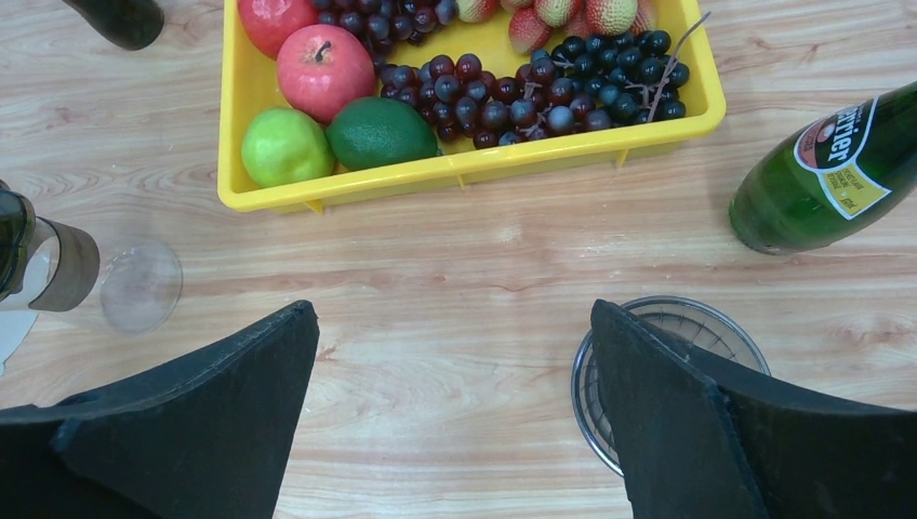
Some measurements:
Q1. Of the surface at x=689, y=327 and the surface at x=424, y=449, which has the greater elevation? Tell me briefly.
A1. It's the surface at x=689, y=327.

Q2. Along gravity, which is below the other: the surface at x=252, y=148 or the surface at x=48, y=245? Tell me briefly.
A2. It's the surface at x=252, y=148.

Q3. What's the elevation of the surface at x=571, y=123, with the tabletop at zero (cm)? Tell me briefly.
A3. It's 5 cm up.

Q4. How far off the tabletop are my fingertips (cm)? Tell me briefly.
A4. I'd estimate 22 cm.

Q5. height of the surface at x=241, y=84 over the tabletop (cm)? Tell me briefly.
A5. It's 5 cm up.

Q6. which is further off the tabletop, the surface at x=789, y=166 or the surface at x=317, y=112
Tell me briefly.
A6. It's the surface at x=789, y=166.

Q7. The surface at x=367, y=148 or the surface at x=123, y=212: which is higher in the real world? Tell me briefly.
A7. The surface at x=367, y=148 is higher.

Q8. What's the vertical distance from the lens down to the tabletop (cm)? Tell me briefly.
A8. The camera is at 36 cm.

